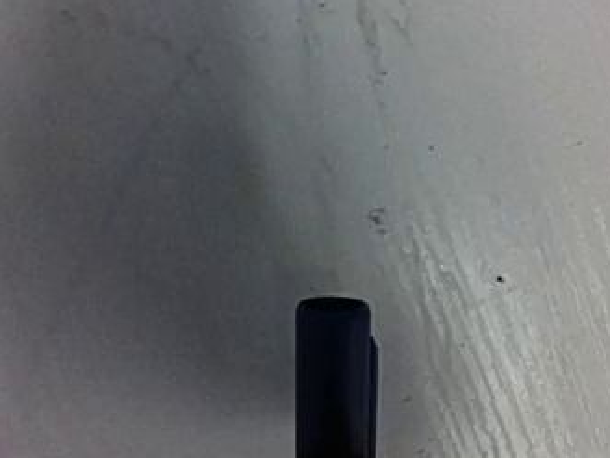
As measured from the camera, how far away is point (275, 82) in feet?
0.360

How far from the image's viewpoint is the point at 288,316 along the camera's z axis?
0.113 metres

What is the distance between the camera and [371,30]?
0.356 ft

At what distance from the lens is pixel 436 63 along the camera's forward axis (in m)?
0.109

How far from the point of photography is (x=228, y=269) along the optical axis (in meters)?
0.112

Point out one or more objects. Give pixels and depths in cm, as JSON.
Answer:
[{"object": "dark blue marker cap", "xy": [334, 418], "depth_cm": 8.9}, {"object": "tabletop", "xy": [596, 102], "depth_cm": 10.9}]

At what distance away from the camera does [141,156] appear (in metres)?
0.111

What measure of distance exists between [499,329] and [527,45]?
5.3 centimetres

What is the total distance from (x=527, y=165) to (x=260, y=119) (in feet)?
0.161

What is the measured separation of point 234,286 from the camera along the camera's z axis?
0.369 feet

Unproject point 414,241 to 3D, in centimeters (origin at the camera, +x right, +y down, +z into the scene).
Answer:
(1.9, 0.2, 11.1)

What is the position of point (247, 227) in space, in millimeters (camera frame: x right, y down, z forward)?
(-10, 0, 112)

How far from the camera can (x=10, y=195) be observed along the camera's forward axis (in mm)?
112

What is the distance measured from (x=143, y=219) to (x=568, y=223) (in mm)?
78

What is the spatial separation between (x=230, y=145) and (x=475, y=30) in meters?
0.049
